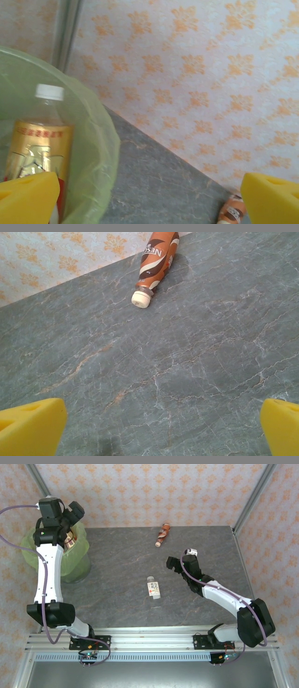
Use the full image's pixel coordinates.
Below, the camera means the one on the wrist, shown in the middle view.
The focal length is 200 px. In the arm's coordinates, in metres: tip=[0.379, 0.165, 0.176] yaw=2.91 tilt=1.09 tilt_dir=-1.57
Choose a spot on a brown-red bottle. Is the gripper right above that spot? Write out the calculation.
Brown-red bottle: pixel (155, 255)
Going straight down, the gripper lands at: (220, 439)
Offset right in the image ≈ -0.058 m
Offset up in the image ≈ 0.287 m
Image right, in the arm's axes = (cos(yaw), sin(yaw)) = (cos(2.91), sin(2.91)) = (-0.973, 0.230)
Image up, in the arm's axes = (-sin(yaw), cos(yaw)) = (-0.230, -0.973)
Move = offset right * image right + offset up * image up = -0.058 * (-0.973, 0.230) + 0.287 * (-0.230, -0.973) = (-0.010, -0.293) m
Target = tip + move = (0.379, 0.165) + (-0.010, -0.293) = (0.369, -0.128) m
Length of the move = sqrt((-0.010)^2 + (-0.293)^2) = 0.293 m
Lined up (within 0.02 m)? 0.293 >= 0.02, so no
